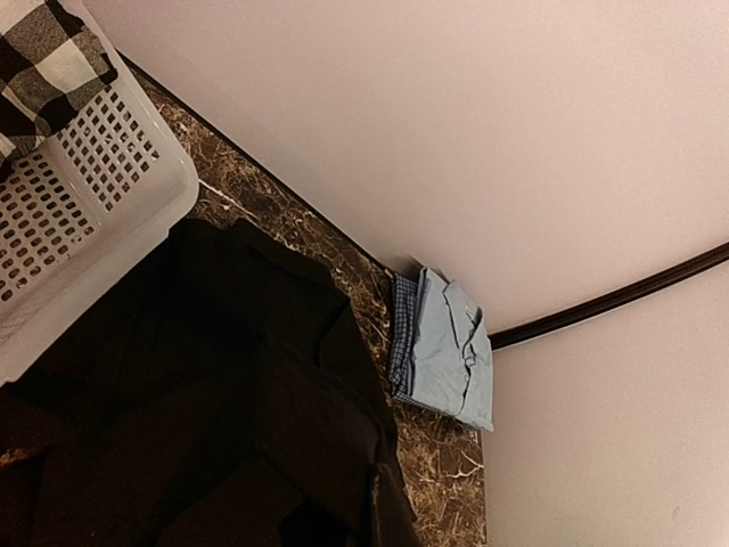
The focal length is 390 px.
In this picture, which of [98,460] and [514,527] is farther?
[514,527]

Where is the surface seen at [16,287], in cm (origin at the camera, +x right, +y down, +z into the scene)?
(-25.2, 1.0, 21.5)

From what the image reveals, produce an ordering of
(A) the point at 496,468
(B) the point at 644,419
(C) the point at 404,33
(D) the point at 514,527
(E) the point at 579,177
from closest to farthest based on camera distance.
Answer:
(C) the point at 404,33 → (E) the point at 579,177 → (B) the point at 644,419 → (D) the point at 514,527 → (A) the point at 496,468

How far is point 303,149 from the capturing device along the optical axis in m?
0.52

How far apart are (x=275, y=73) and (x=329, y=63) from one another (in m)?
0.07

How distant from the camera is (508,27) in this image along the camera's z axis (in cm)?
36.5

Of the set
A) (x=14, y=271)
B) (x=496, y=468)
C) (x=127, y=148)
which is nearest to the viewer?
(x=14, y=271)

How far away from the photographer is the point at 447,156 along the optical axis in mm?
526

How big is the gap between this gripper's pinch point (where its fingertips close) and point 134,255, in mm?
196

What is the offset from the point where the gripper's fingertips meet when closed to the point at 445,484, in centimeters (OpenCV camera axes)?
(15.6, 30.9, 50.5)

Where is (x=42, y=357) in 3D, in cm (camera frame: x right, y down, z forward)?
(-22.3, 5.9, 21.3)

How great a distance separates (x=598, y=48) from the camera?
36.4cm

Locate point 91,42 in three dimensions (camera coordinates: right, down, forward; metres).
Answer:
(-0.197, -0.174, 0.210)

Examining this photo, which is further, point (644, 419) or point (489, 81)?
point (644, 419)

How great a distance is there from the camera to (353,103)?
462mm

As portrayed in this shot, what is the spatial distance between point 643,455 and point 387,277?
2.131 feet

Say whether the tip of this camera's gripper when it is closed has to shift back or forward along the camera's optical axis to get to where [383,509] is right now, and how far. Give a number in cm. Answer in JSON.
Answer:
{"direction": "back", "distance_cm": 2.3}

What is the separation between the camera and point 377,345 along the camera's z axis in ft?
1.93

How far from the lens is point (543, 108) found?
0.45 metres

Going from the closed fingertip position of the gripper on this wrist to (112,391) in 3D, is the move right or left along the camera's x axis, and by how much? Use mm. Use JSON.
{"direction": "left", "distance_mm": 189}

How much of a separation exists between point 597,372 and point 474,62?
712 mm

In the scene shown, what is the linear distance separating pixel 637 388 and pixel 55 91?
1028 mm

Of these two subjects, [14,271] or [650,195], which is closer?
[14,271]

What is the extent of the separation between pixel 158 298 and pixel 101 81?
190mm

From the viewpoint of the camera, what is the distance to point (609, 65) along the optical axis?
37.9cm

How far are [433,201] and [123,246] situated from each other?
478 millimetres

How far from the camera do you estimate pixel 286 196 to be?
539mm
